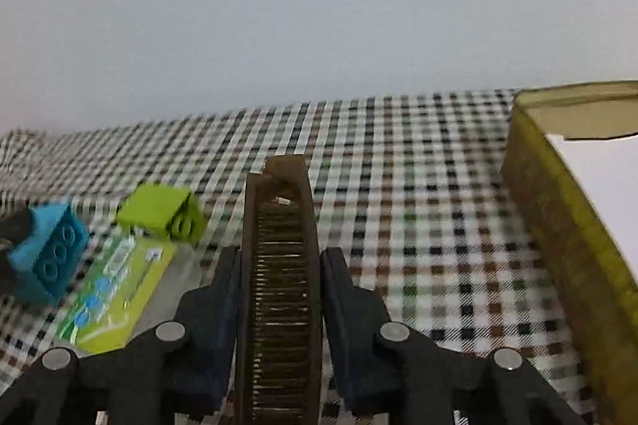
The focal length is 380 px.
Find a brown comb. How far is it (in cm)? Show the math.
Location: (281, 292)
Edges: (241, 298), (321, 302)
Apparent size = √((321 - 241)² + (302 - 298)²) = 80 px
Physical size ≈ 2.2 cm
Depth = focal length · physical size / apparent size = 380 · 2.2 / 80 = 10.5 cm
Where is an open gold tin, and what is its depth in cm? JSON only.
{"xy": [583, 267], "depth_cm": 11.2}
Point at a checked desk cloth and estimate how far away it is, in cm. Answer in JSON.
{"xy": [397, 168], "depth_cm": 23.2}
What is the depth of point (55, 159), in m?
0.345
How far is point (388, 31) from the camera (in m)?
0.285
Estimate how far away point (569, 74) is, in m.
0.264
